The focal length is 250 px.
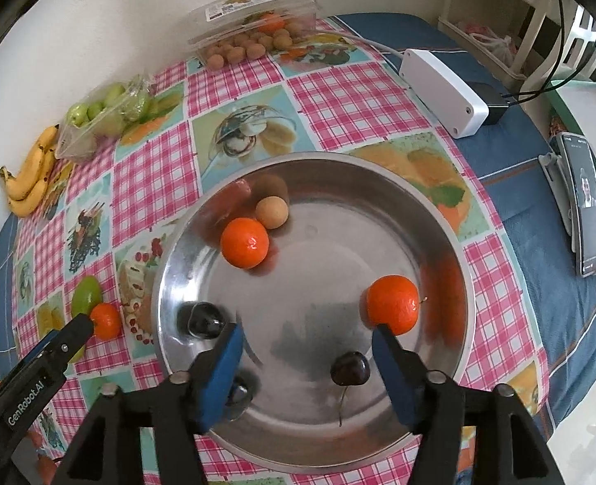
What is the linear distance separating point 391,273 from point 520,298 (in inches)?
5.24

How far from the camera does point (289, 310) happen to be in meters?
0.18

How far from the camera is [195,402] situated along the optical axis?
0.202 ft

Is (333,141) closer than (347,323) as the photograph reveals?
No

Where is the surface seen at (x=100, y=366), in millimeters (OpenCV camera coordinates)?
(-222, 130, 189)

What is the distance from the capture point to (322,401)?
16.0cm

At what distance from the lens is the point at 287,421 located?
157mm

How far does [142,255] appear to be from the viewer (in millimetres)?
217

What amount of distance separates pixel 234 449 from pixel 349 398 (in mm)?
93

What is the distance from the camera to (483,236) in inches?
7.01

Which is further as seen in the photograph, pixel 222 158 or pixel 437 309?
pixel 222 158

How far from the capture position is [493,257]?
0.561 feet

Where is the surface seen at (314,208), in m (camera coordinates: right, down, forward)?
(0.013, -0.027, 0.203)

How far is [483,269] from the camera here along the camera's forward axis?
0.558ft

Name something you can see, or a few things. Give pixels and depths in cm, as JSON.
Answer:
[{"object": "round steel bowl", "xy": [463, 264], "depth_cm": 14.5}]

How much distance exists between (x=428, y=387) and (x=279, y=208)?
0.507 ft

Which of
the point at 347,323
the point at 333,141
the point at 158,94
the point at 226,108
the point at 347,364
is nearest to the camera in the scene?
the point at 347,364

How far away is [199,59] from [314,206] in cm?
33.7
